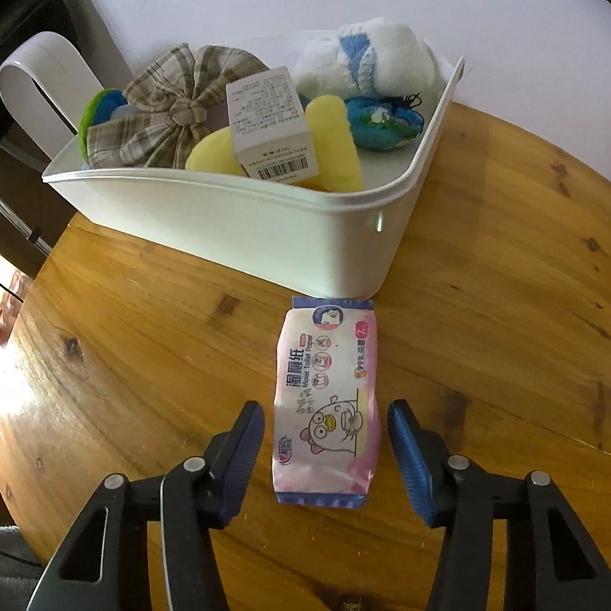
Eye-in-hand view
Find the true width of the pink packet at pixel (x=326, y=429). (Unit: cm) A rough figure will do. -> 4cm.
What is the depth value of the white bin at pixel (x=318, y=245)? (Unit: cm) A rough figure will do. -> 10cm.
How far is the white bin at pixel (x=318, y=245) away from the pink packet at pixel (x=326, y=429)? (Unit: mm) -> 69mm.
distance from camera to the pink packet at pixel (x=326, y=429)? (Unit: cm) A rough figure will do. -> 10cm.
